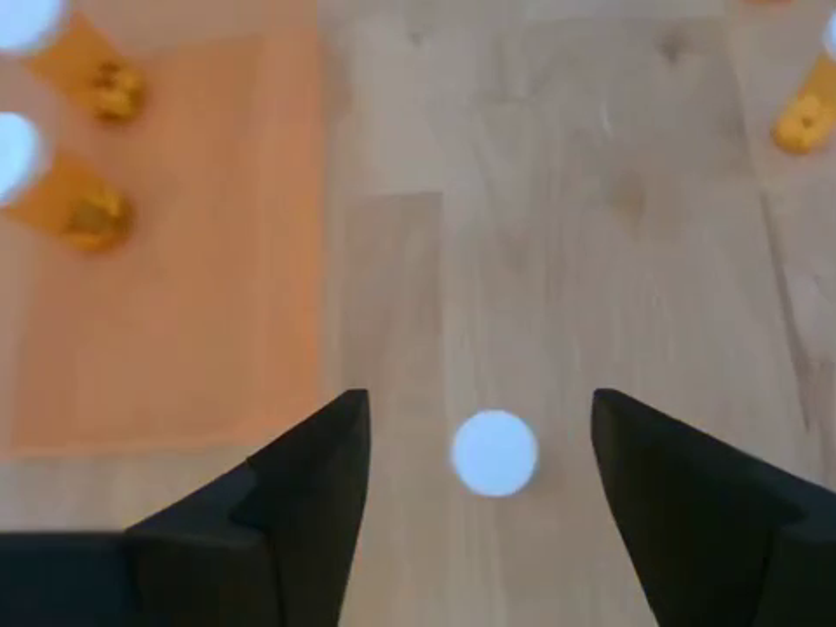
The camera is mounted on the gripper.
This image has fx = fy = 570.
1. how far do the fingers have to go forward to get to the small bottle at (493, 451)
Roughly 5.3 centimetres.
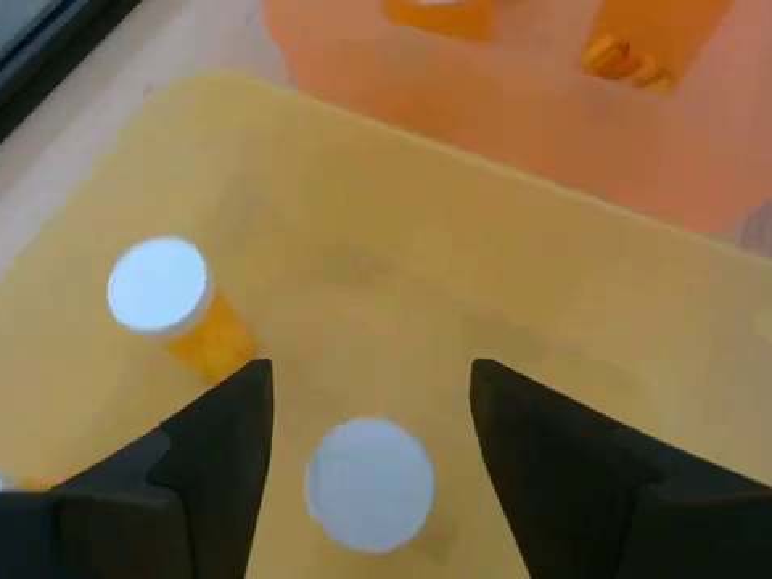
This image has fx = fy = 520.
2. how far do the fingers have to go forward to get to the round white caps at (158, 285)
Roughly 2.6 centimetres.
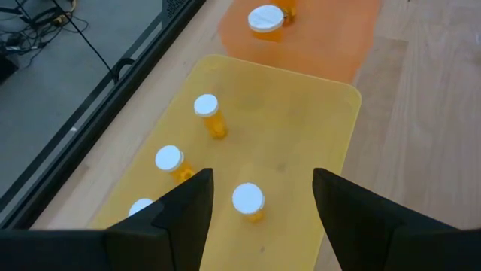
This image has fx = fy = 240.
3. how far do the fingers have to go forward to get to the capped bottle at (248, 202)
Roughly 7.7 centimetres.
